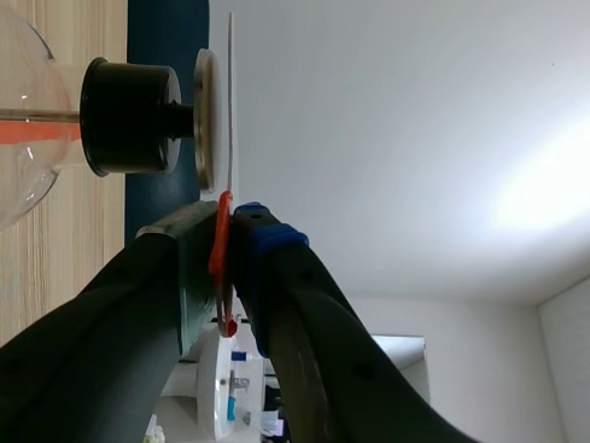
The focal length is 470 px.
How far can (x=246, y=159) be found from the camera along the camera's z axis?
156.4cm

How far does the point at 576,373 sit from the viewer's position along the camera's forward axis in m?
2.348

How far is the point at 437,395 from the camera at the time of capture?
2459 mm

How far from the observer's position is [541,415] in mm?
2429

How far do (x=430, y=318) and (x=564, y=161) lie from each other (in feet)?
4.300

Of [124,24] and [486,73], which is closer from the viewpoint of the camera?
[124,24]

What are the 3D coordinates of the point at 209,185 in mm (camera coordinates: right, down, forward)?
(-27, -12, 149)

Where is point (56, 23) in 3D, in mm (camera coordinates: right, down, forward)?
(-185, -153, 349)

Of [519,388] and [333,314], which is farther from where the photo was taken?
[519,388]

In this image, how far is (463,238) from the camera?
1.999 m

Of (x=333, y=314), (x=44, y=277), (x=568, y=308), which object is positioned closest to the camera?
(x=333, y=314)

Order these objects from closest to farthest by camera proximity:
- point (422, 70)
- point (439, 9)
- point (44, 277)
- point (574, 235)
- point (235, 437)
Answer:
point (44, 277) < point (439, 9) < point (422, 70) < point (574, 235) < point (235, 437)

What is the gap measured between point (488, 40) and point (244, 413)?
2.003 meters

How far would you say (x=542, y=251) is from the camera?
2.090 m

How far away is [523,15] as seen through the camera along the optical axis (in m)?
1.074

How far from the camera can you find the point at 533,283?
238.8 centimetres

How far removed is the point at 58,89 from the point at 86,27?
32.5 centimetres

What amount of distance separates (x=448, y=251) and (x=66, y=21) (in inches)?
77.66

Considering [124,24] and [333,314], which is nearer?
[333,314]

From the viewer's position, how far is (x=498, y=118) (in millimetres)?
1371

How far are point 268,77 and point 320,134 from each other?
271 millimetres

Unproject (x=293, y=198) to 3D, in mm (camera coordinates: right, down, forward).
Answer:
(-6, -87, 1767)

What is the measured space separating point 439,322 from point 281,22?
199.6cm
